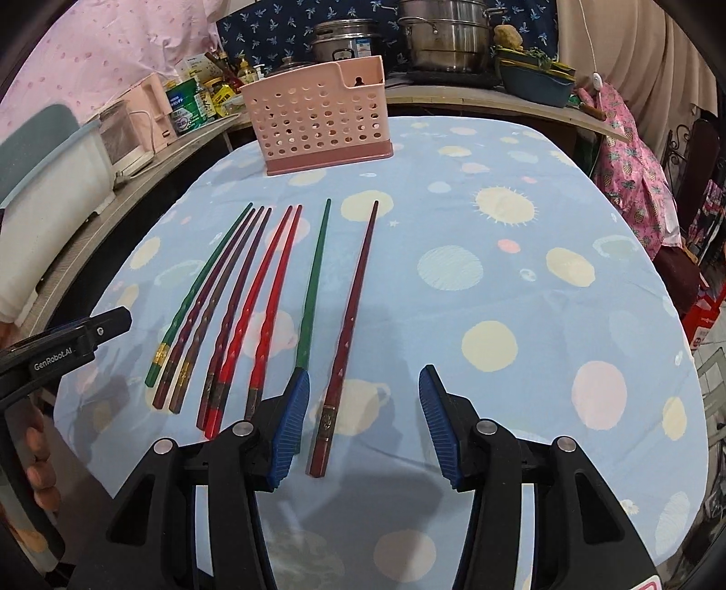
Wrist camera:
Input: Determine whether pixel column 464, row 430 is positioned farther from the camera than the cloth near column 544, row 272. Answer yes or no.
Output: no
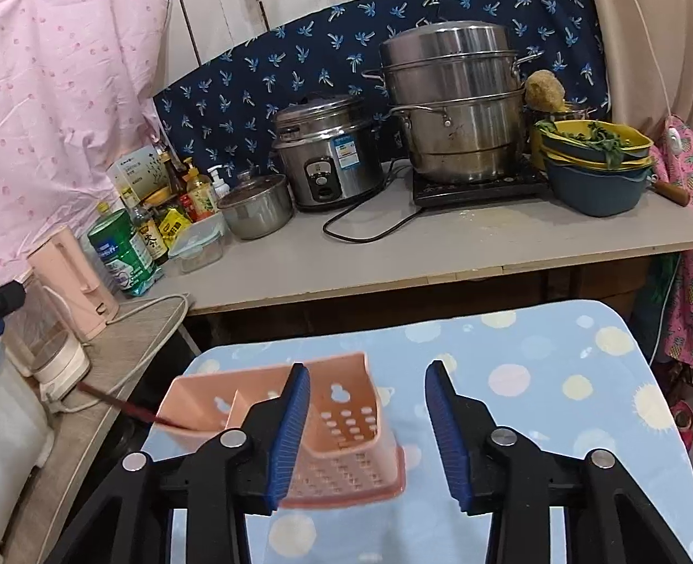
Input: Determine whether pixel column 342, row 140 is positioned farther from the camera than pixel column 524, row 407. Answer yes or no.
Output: yes
